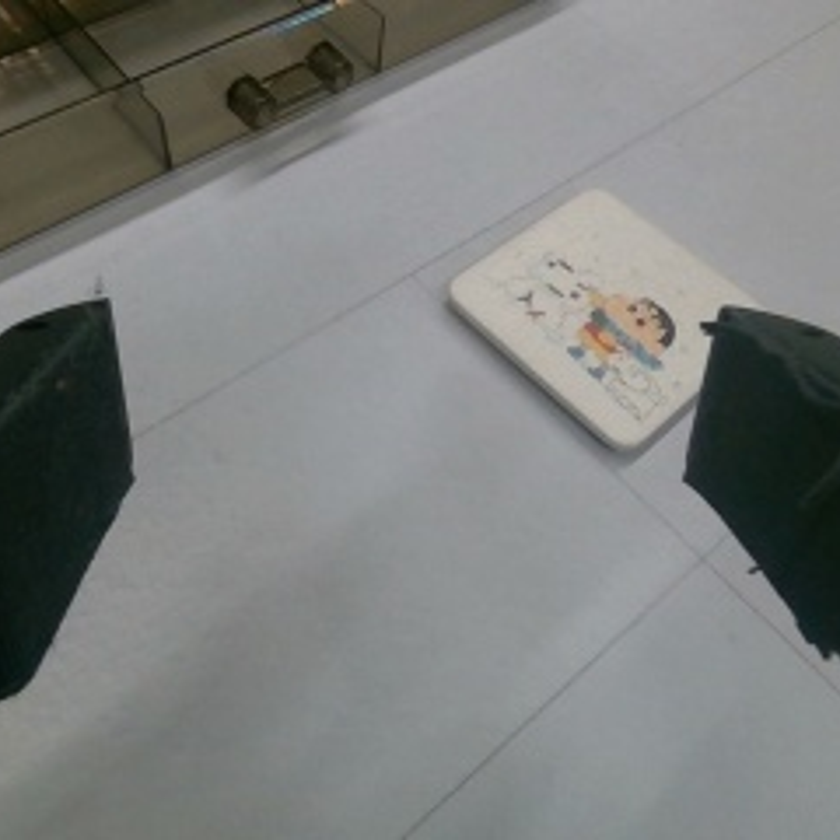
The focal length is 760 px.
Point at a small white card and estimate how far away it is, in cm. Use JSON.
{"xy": [589, 299], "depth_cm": 18.0}
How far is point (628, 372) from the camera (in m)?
0.170
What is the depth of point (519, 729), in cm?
13.5
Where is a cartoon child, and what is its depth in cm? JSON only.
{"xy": [631, 327], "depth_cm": 17.6}
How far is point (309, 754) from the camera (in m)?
0.131
